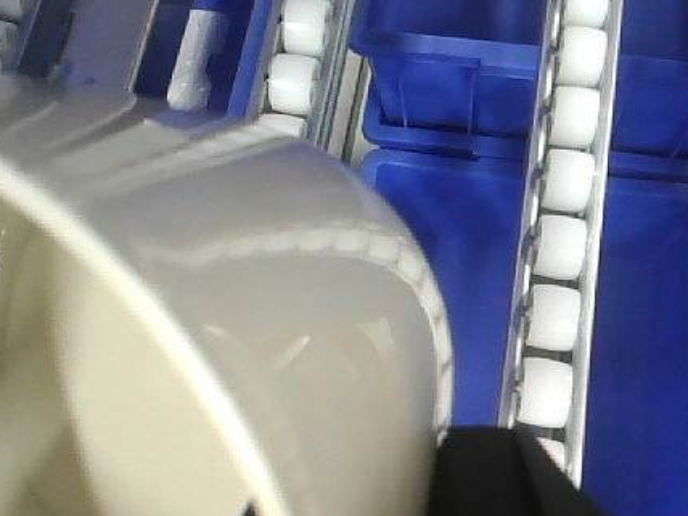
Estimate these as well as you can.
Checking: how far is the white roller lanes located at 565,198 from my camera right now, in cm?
37.6 cm
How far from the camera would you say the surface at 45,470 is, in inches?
6.6 in
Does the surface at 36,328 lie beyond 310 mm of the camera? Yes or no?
no
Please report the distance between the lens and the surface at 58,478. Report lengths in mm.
167 mm
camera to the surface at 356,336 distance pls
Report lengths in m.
0.092 m
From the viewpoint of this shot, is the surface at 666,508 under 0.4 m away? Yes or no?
no
